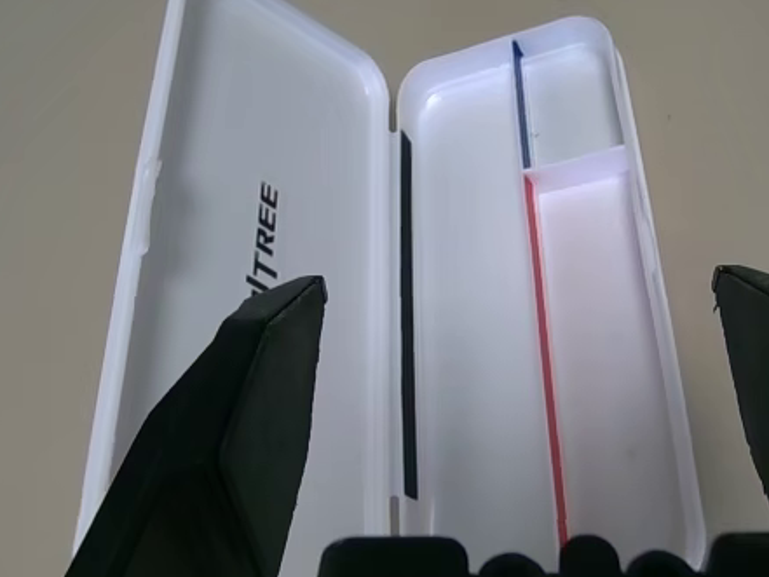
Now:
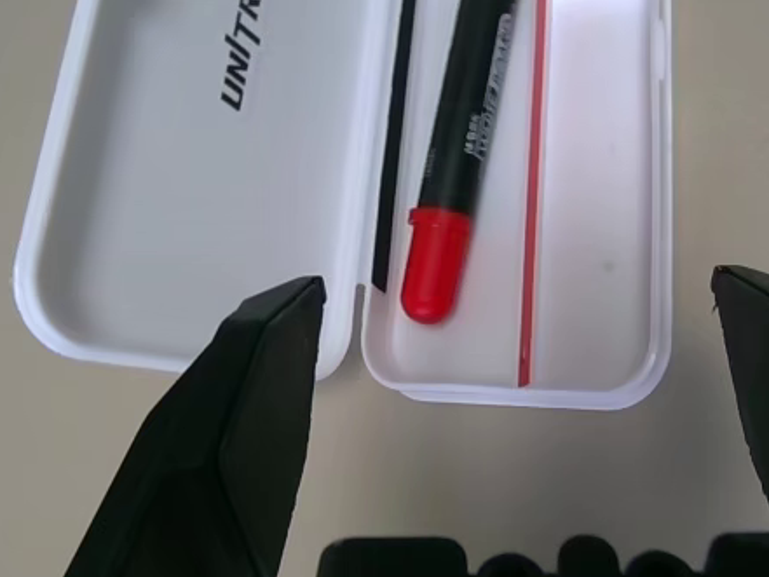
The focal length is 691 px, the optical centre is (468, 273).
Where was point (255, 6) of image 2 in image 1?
[270, 242]
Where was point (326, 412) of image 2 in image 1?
out of view
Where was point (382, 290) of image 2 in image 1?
[415, 498]
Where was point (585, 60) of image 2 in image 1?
[577, 251]
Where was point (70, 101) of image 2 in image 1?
[115, 376]
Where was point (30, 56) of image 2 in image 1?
[38, 283]
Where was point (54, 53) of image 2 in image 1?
[63, 278]
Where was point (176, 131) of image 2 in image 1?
hidden
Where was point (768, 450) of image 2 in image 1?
on the gripper
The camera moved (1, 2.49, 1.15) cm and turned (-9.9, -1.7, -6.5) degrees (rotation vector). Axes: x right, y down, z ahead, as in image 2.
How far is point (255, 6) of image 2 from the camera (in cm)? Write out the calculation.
In image 1: (270, 242)
Lens distortion: small
Corrected for the turn = (270, 242) rotated by (9.9, 1.7, 6.5) degrees = (299, 99)
Disparity in y = 99 − 6 = 93 px
Pixels from centre = 99 − 273 = -174 px
Depth = (focal length × move down − pixels from centre × move ahead) ÷ disparity = (691 × 2.49 − (-174) × 1.15) ÷ 93 = (1720.59 − (-200.1)) ÷ 93 = 1920.69 ÷ 93 = 20.7 cm
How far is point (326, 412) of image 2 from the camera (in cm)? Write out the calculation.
In image 1: out of view, so can't triangulate
Estimated depth ≈ 21.5 cm
